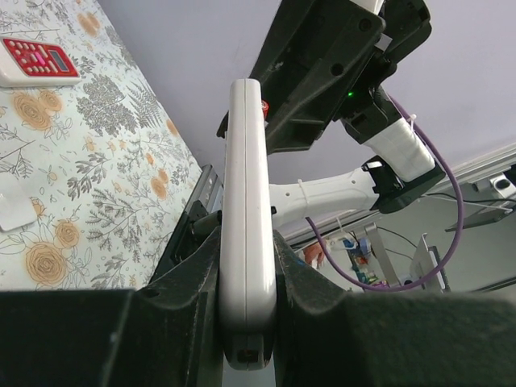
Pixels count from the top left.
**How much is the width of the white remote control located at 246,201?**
1.6 centimeters

